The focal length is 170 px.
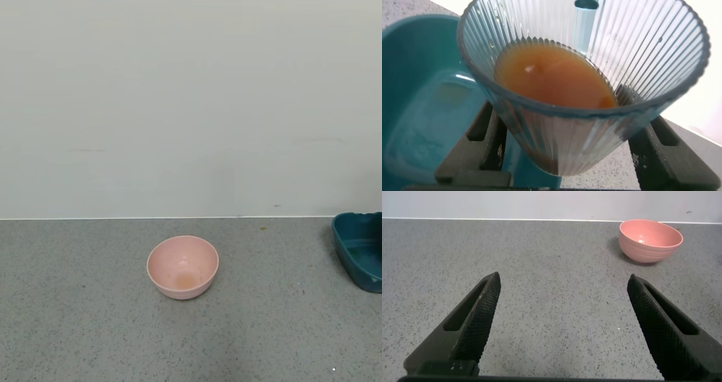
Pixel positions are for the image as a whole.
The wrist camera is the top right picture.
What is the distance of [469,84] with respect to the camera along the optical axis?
258 millimetres

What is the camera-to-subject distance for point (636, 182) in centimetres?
34.8

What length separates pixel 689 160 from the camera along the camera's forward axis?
70mm

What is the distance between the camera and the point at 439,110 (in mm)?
226

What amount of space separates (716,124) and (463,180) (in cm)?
69.4

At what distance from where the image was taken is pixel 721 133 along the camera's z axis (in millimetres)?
548

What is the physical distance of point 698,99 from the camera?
0.424 meters

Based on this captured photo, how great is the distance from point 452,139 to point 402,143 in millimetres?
50

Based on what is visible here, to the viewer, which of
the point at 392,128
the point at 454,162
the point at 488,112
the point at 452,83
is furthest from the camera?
the point at 452,83

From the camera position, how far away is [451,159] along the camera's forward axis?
0.069 metres

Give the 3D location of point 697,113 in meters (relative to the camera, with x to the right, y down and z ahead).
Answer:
(0.408, 0.044, 0.475)

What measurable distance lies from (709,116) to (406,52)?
0.675 m

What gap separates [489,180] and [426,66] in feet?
0.726

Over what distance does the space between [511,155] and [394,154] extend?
0.131 meters

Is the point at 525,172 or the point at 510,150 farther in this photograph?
the point at 510,150

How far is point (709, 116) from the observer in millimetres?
479

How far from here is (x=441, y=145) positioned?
21.2 cm

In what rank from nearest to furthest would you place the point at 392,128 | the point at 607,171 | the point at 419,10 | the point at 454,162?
the point at 454,162, the point at 392,128, the point at 419,10, the point at 607,171

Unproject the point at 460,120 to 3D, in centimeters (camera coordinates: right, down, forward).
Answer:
(-12.3, 3.2, 23.4)

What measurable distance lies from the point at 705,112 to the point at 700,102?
6.0 cm

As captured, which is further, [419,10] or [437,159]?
[419,10]

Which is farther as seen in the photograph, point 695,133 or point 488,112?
point 695,133

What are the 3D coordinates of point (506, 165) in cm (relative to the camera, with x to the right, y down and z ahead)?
(-6.1, 9.3, 23.5)
